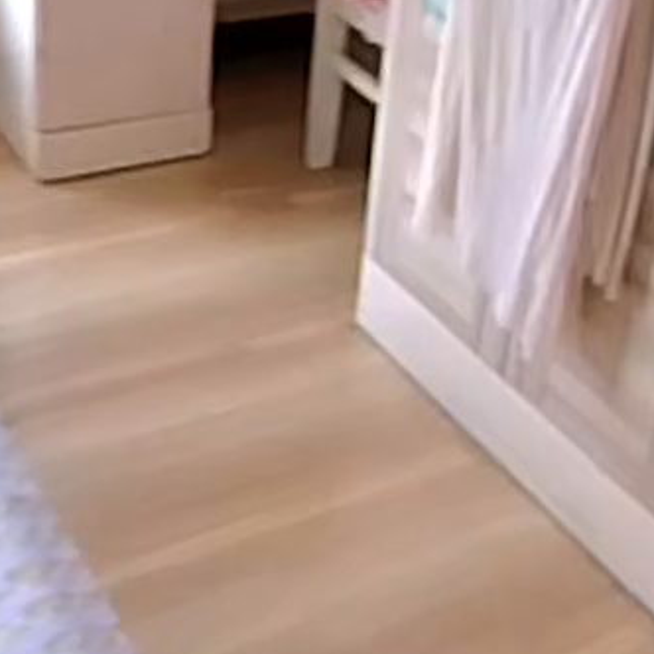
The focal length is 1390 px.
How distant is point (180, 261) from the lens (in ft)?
9.254

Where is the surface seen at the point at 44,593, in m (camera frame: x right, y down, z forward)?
(-0.227, 0.214, 1.156)

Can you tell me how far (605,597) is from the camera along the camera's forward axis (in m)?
2.077

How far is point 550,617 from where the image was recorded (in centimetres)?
212.3

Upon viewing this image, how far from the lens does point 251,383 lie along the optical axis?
2.661 meters

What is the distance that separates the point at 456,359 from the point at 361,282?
31.5 cm

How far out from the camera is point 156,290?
2810 mm

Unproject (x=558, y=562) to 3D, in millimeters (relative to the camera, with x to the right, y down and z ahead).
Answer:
(363, 367, 2195)

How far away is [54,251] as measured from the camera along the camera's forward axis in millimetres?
2874

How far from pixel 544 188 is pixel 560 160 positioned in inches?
2.17

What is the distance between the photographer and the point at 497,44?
1.876 meters

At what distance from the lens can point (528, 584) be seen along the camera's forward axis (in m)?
2.218

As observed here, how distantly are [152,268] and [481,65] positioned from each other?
43.53 inches

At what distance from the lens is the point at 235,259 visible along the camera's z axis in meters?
2.787

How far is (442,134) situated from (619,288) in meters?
0.366

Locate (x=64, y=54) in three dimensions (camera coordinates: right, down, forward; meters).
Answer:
(-0.532, -0.553, 2.826)
